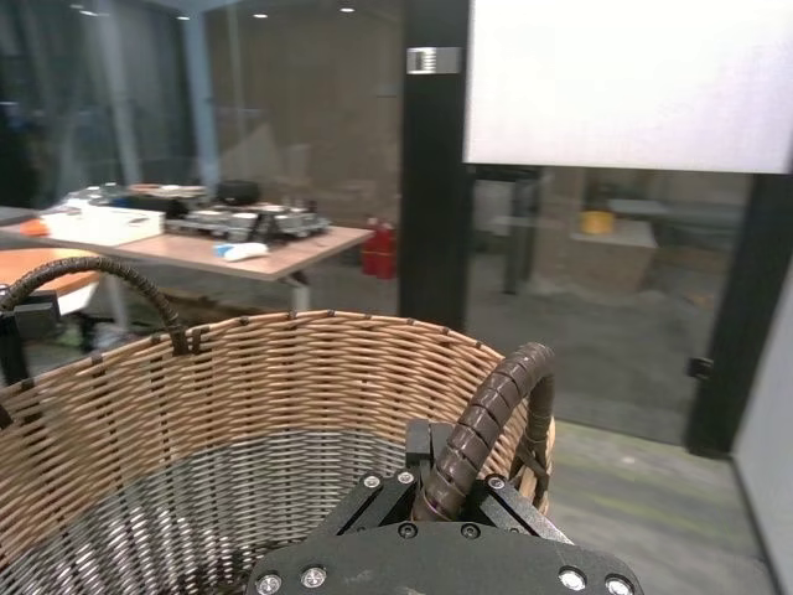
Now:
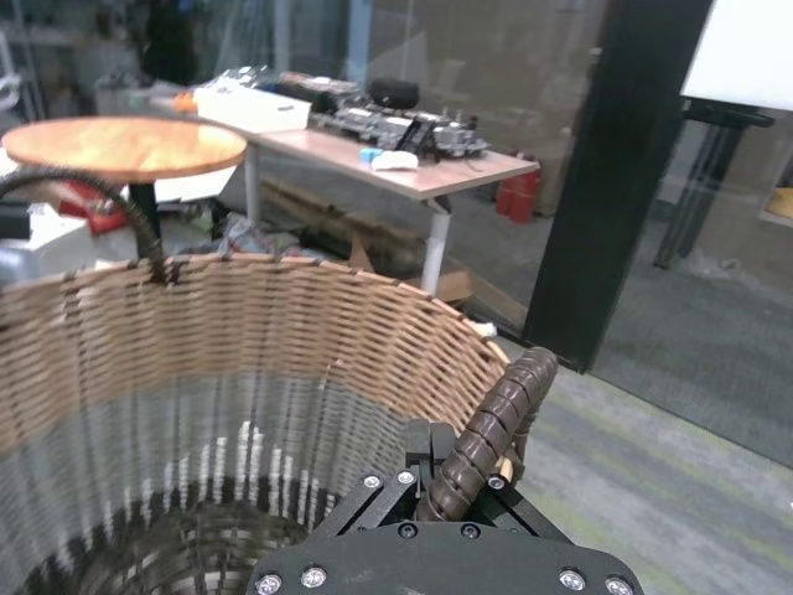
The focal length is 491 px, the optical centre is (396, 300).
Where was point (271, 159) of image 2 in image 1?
hidden
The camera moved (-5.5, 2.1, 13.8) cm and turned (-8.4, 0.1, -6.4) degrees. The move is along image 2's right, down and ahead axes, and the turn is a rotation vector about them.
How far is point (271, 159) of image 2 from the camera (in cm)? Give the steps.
In image 1: hidden, so can't triangulate
Depth by eye ≈ 294.7 cm
